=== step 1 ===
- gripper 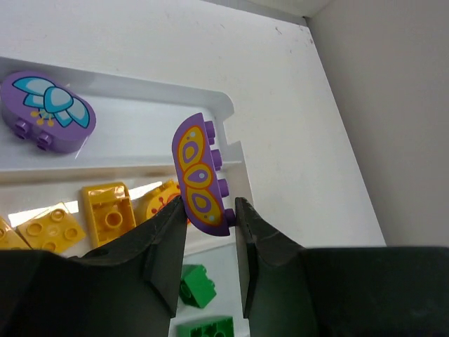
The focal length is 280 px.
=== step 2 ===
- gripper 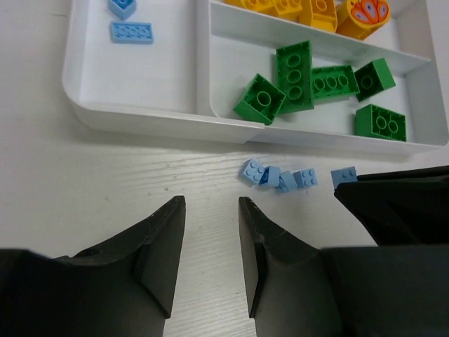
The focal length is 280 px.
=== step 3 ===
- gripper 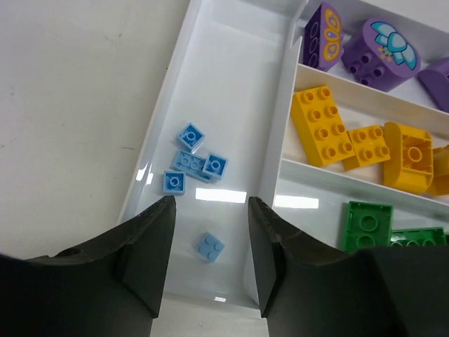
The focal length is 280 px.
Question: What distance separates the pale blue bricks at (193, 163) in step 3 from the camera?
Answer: About 21.4 centimetres.

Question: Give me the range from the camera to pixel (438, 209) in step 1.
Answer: Roughly 47.5 centimetres.

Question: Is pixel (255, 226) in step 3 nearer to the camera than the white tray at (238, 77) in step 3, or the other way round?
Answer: It looks like pixel (255, 226) in step 3 is nearer.

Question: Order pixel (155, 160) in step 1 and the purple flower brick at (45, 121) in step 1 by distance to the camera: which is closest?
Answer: Should be the purple flower brick at (45, 121) in step 1.

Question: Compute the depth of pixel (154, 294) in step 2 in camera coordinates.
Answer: Somewhere near 8.5 centimetres.

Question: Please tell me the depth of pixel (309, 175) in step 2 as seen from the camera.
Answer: The depth is 25.0 centimetres.

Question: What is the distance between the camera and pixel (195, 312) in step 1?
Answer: 26.0 centimetres.

